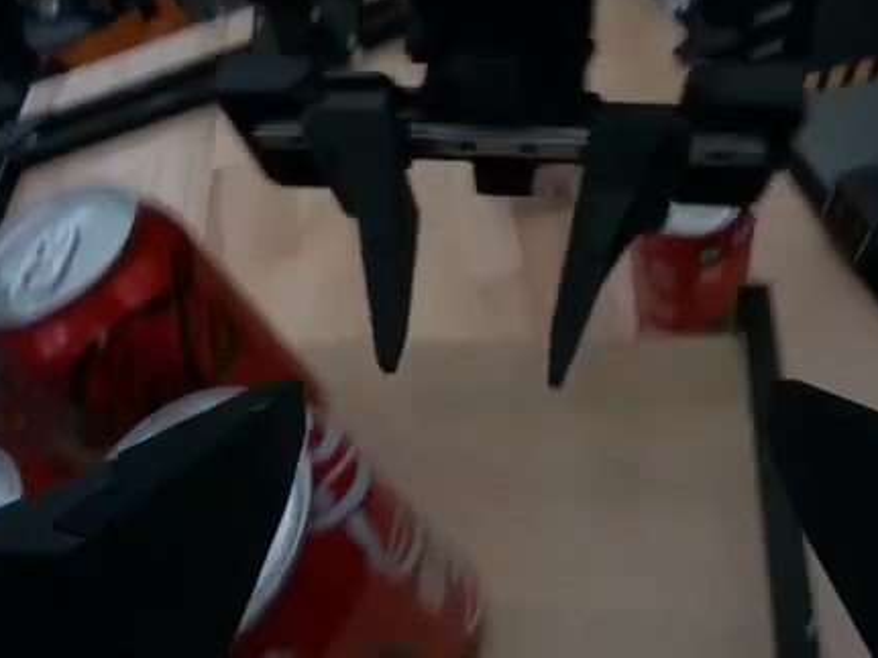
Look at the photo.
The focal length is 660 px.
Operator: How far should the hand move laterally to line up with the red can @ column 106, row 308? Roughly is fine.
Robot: 5 in left
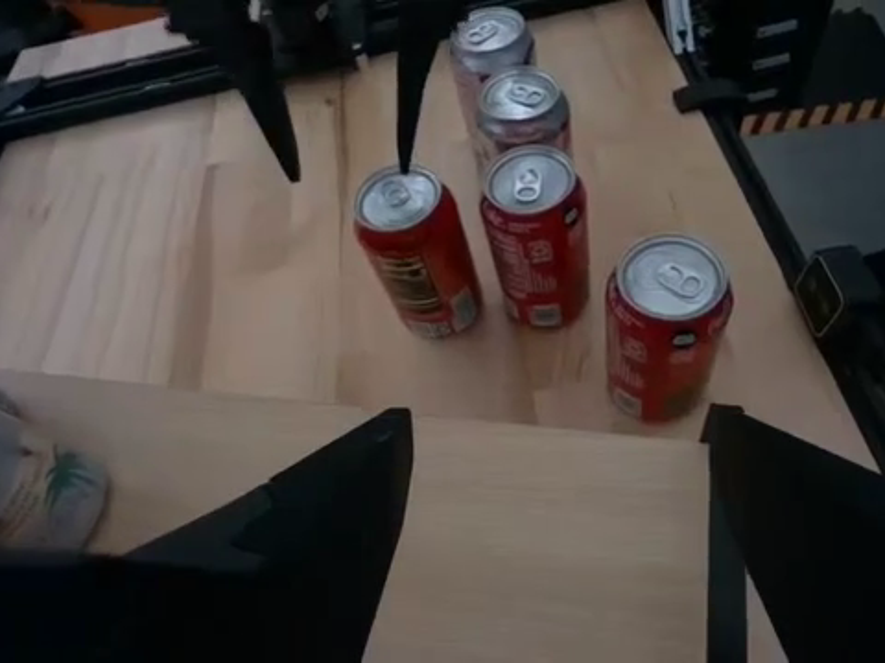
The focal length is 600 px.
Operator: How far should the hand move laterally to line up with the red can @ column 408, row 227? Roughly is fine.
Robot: 3 in left
